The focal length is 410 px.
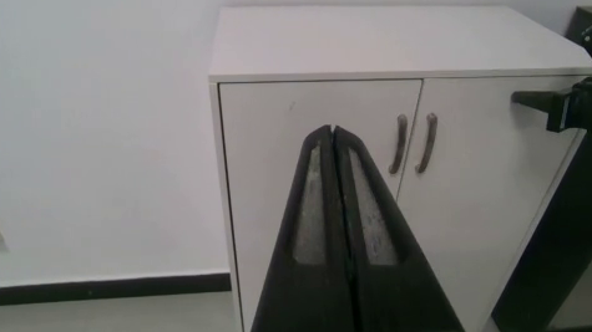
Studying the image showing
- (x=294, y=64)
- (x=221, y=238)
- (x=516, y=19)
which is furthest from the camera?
(x=221, y=238)

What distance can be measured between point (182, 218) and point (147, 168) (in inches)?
5.75

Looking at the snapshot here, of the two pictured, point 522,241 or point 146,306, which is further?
point 146,306

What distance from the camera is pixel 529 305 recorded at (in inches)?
33.22

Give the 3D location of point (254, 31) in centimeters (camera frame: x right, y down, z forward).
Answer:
(-5.4, -17.8, 53.5)

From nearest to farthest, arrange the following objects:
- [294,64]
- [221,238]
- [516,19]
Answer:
[294,64]
[516,19]
[221,238]

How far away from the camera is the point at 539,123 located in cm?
51.6

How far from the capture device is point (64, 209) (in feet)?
2.745

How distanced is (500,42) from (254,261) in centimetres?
45.3

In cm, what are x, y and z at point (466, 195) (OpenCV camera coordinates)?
(24.4, 4.3, 58.0)

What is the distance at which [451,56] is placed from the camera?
480 mm

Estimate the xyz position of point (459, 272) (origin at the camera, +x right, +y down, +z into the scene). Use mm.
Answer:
(277, 182, 690)

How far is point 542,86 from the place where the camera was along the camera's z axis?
48.4 centimetres

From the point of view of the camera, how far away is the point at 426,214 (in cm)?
59.5

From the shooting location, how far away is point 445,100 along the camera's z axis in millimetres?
479

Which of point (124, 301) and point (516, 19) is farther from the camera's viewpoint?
point (124, 301)

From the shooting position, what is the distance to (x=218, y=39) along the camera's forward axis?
503 millimetres

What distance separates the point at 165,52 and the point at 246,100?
0.301 metres

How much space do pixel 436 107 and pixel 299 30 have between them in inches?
8.07

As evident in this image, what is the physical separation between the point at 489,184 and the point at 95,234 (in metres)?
0.786

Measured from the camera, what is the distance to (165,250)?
941 mm

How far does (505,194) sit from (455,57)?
23.1 cm
